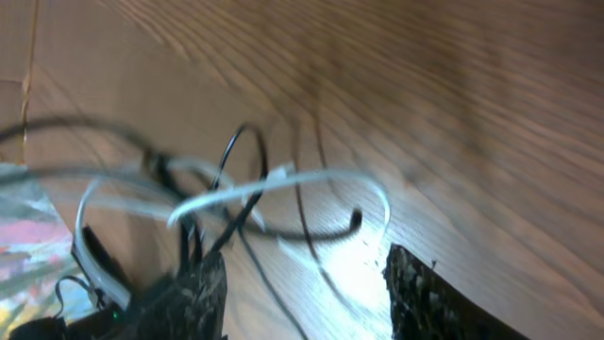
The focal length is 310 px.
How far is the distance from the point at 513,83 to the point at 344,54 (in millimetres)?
127

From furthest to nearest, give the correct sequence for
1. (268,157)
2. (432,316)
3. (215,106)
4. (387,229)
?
(215,106), (268,157), (387,229), (432,316)

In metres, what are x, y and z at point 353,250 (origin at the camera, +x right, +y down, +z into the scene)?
(0.048, 0.073, 0.272)

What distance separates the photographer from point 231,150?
34.7 cm

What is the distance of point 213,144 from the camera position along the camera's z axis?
362 mm

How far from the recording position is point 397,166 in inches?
9.61

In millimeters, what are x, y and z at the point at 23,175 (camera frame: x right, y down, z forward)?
(-726, 17, 798)

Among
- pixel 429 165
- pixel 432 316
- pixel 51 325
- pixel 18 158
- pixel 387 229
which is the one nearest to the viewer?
pixel 432 316

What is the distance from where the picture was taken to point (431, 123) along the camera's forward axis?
22.8 centimetres

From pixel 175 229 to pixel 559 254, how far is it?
16.04 inches

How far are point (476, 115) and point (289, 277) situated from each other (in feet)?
0.74

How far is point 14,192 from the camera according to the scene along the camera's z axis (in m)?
0.81

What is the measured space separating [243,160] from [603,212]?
0.29m

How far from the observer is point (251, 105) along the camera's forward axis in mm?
325

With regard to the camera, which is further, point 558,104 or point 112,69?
point 112,69

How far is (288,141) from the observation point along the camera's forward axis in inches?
11.88

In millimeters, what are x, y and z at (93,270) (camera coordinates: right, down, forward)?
(-352, 175, 520)

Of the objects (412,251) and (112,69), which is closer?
(412,251)

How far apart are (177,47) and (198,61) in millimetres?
47

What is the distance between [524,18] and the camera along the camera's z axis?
0.631ft

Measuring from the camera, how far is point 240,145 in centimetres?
33.8

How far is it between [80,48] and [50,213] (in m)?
0.62

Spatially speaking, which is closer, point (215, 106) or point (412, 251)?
point (412, 251)
